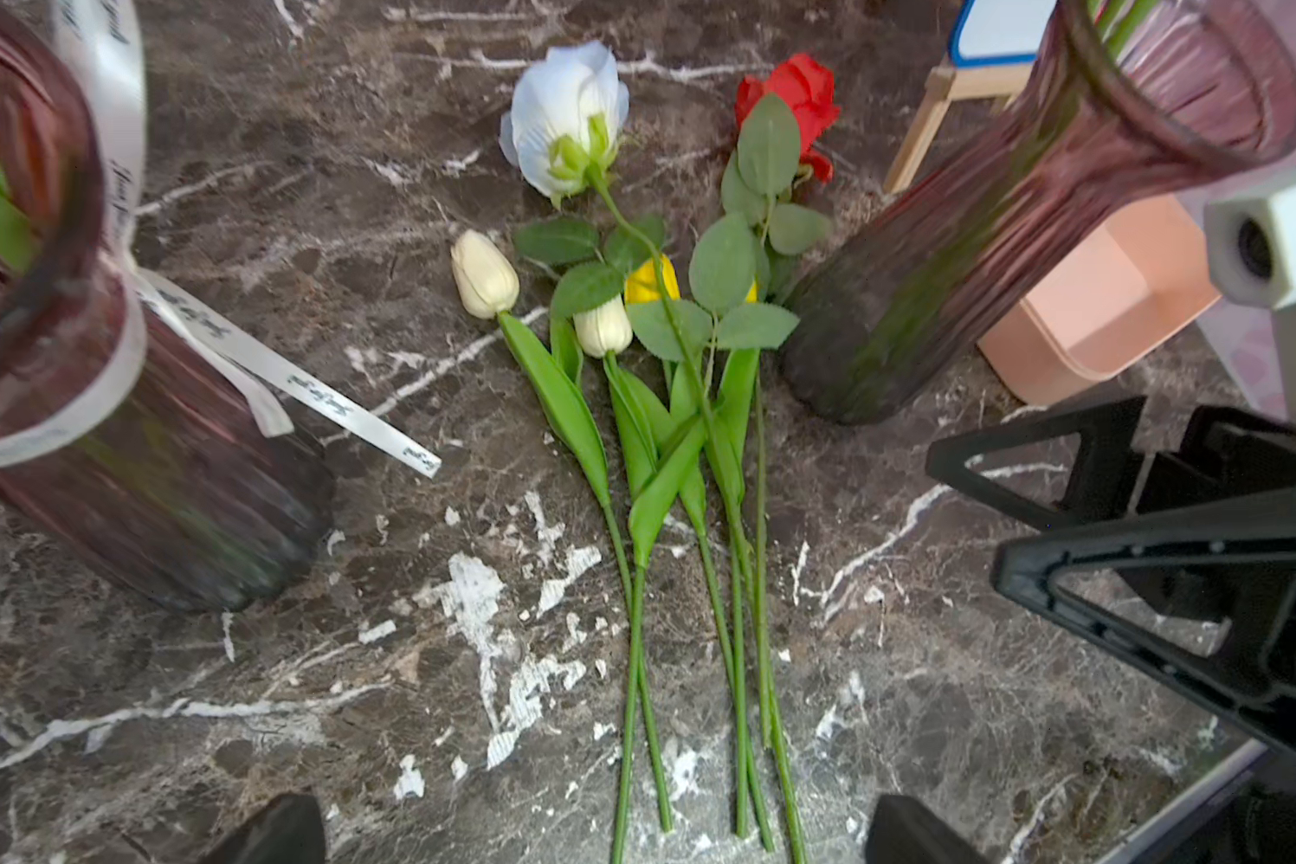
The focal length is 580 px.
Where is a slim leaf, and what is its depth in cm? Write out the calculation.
Location: (563, 239)
Edge pixels: (513, 241), (598, 241)
Apparent size = 598 - 513 = 85 px
Real size ≈ 5.5 cm
Depth = focal length × real size / apparent size = 580 × 5.5 / 85 = 37.5 cm
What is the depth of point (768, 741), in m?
0.312
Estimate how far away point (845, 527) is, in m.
0.373
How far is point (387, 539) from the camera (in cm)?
31.6
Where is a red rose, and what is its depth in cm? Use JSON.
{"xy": [799, 80], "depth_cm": 38.7}
